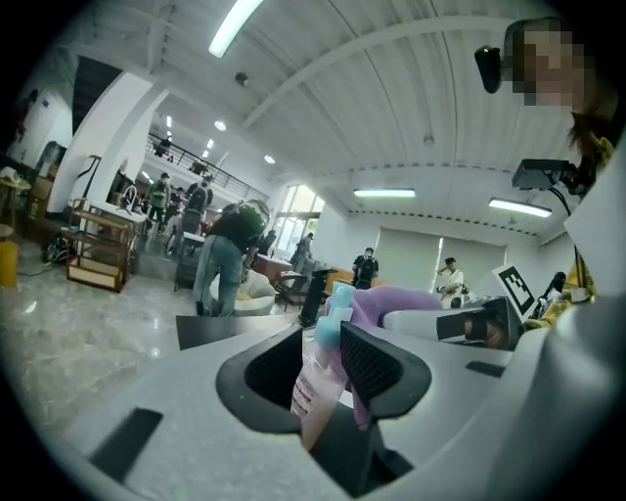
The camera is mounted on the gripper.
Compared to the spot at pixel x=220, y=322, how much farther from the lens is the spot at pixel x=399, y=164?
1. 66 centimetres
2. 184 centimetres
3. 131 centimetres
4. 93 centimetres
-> 2
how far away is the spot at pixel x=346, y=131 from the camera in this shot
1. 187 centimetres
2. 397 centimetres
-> 1
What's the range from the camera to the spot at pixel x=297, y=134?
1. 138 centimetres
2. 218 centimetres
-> 2
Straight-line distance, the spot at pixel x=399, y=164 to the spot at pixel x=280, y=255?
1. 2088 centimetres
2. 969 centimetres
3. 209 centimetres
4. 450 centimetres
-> 4
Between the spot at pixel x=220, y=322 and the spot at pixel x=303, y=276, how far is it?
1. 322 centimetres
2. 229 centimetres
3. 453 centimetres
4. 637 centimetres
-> 2
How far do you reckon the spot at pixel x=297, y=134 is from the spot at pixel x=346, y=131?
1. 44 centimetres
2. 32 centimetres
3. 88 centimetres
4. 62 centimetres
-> 3
